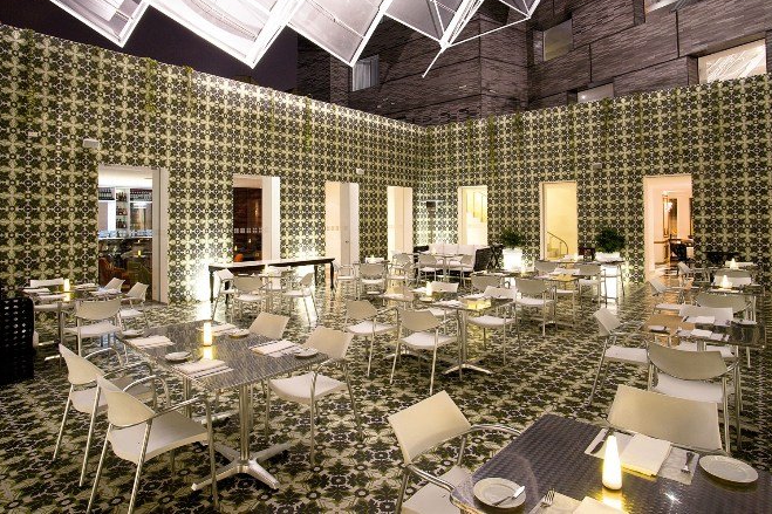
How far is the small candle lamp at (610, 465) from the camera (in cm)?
157.0
